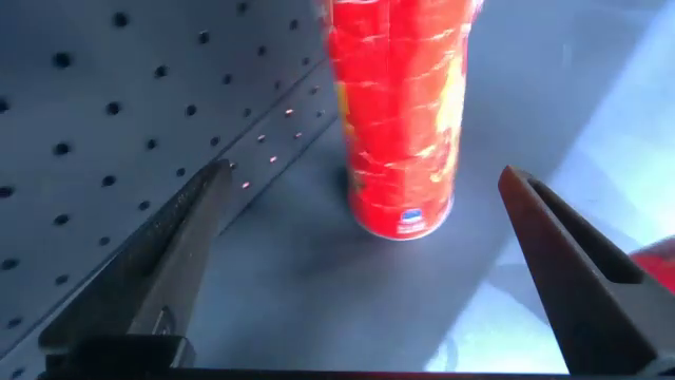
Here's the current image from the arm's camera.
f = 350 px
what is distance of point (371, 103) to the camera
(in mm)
I'd estimate 144 mm.
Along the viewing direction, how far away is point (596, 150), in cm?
Looks like 24.3 cm.
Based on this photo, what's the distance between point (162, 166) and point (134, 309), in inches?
I get 4.7 in.
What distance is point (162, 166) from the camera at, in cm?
Approximately 17.4 cm.
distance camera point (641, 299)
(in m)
Its depth is about 0.074 m.
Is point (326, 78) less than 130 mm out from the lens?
nope
